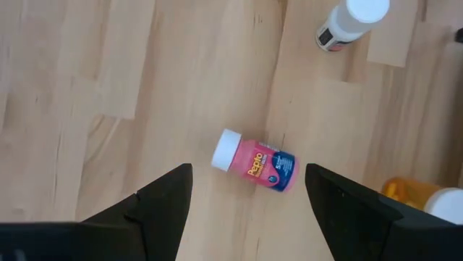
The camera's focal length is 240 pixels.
Q: If the arm reached for the image centre instead of the small white bottle at (356, 14), which way would it be off from the small white bottle at (356, 14), left or right?
A: left
Q: Nudge the white cap at (230, 138) a little rightward in the picture: are the small white bottle at (356, 14) and the white cap at (230, 138) then further apart or closer together?
A: closer together
